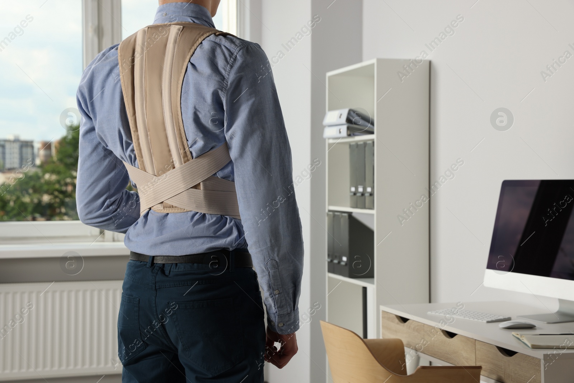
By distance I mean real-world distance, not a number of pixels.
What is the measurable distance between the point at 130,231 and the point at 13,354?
250cm

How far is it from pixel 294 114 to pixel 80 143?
2.20m

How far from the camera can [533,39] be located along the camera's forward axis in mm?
1955

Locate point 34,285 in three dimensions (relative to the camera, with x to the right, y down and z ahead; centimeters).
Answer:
(-149, 55, 303)

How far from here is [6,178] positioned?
326 cm

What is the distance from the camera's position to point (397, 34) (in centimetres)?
282

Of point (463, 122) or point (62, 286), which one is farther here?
point (62, 286)

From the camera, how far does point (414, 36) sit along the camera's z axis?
2.67 meters

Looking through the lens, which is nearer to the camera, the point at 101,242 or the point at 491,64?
the point at 491,64

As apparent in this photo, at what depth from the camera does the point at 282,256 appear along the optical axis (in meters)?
0.95

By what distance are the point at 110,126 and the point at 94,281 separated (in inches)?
93.6

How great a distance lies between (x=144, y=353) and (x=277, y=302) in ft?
0.88

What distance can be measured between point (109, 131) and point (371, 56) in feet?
7.76

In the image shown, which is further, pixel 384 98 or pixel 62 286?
pixel 62 286

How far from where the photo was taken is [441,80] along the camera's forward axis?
247cm

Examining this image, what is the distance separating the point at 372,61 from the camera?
2527 millimetres

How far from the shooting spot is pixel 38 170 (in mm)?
3309

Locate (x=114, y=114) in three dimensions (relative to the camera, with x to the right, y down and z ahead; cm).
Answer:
(-34, -15, 102)

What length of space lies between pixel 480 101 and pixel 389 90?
44 cm

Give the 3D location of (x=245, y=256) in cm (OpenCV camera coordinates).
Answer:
(-8, 12, 95)

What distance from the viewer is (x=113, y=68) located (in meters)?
1.03
